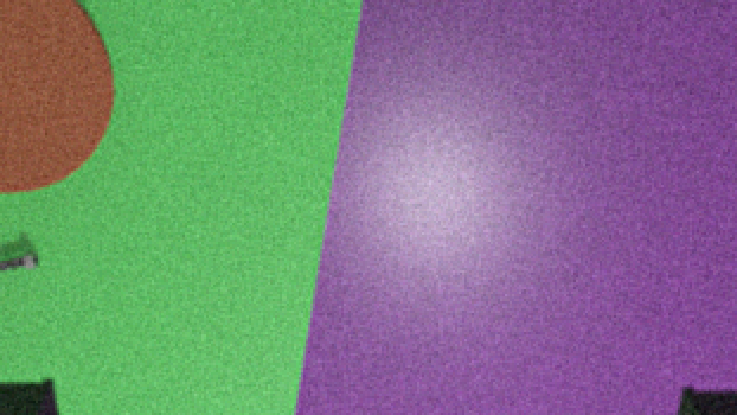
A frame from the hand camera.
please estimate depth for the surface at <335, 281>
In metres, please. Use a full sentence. Along the camera's viewing axis, the surface at <335, 281> is 1.294 m out.
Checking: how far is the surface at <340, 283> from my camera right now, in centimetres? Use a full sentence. The surface at <340, 283> is at a depth of 129.6 cm.
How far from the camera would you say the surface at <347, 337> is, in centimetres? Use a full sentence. From where the picture was taken, the surface at <347, 337> is about 134.0 cm away.
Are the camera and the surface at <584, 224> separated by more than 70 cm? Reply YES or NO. YES
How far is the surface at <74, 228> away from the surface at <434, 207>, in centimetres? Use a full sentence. The distance from the surface at <74, 228> to the surface at <434, 207> is 89.0 cm.
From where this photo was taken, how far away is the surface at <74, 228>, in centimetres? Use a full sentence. Seen from the camera, the surface at <74, 228> lies at a depth of 37.8 cm.
